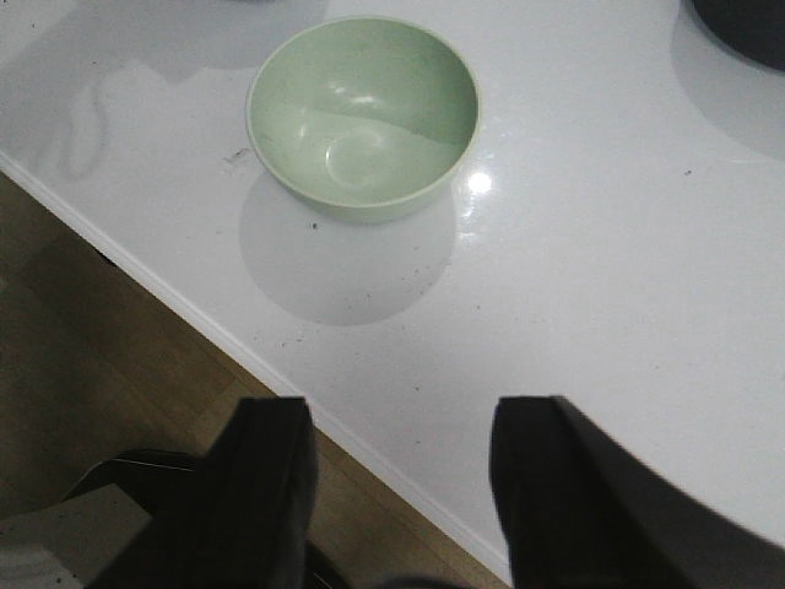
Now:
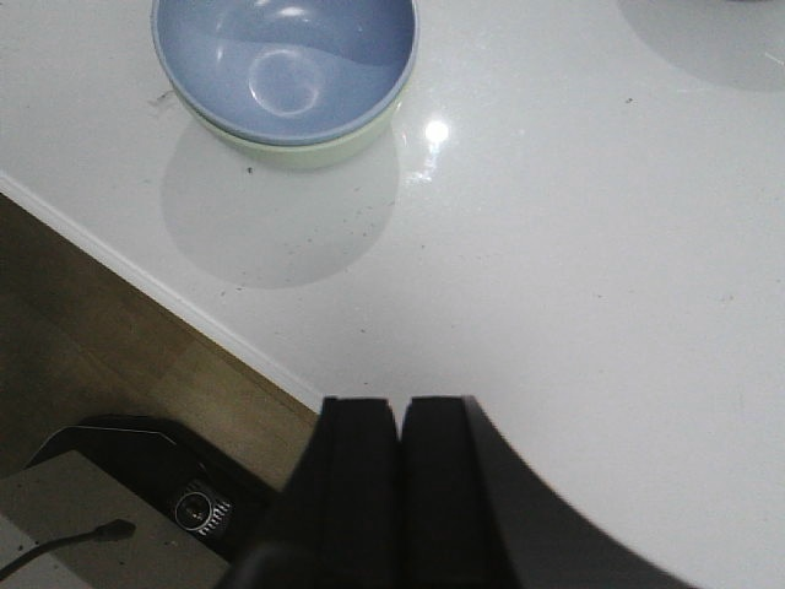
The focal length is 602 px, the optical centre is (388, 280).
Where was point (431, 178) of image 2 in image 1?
[487, 241]
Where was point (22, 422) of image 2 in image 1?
[65, 452]
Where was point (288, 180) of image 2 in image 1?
[350, 237]
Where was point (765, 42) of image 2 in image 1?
out of view
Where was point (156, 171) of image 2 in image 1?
[227, 223]
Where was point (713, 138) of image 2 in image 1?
[772, 212]
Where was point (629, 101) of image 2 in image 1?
[687, 173]
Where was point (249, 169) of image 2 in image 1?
[314, 225]
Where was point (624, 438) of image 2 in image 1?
hidden
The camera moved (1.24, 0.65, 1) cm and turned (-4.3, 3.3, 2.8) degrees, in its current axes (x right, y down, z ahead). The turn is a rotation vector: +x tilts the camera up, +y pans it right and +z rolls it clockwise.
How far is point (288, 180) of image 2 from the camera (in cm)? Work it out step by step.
Same point in image 1: (350, 237)
Lens distortion: small
Corrected for the turn = (350, 237) rotated by (4.3, -3.3, -2.8) degrees = (311, 194)
Shift in x = 311 - 288 = 23 px
Pixels from centre = 311 - 388 = -77 px
Depth = (focal length * move right - pixels from centre * move ahead) / shift = (602 * 1.24 - (-77) * 1) / 23 = (746.48 - (-77)) / 23 = 823.48 / 23 = 35.8 cm
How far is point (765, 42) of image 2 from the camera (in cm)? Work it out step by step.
Same point in image 1: out of view, so can't triangulate
Depth ≈ 41.2 cm
